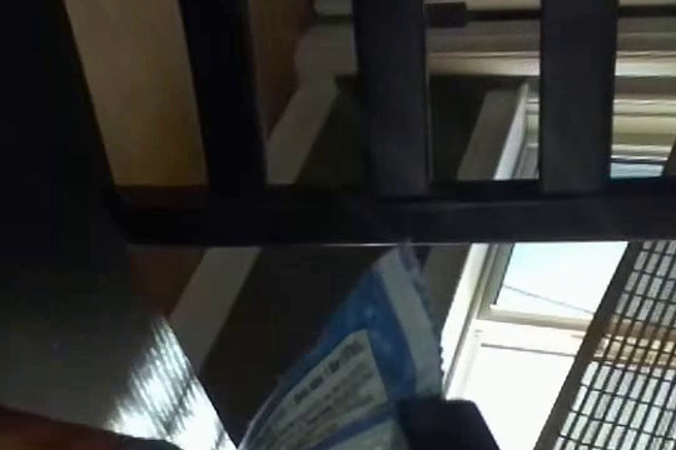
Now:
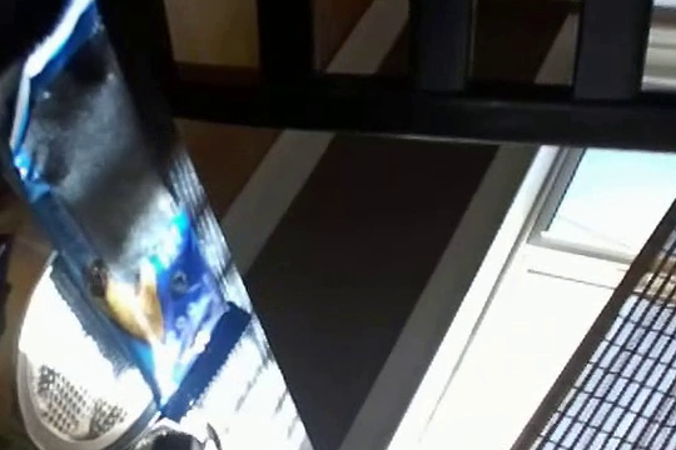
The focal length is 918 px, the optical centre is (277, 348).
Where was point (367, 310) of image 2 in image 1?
hidden
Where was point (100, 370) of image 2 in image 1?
out of view
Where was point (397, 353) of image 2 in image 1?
hidden
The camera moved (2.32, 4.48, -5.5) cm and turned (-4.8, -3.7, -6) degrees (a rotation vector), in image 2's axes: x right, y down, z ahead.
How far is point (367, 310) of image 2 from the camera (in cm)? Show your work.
Same point in image 1: hidden, so can't triangulate
Depth: about 159.1 cm
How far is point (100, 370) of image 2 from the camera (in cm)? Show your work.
Same point in image 1: out of view, so can't triangulate
Depth: about 29.6 cm
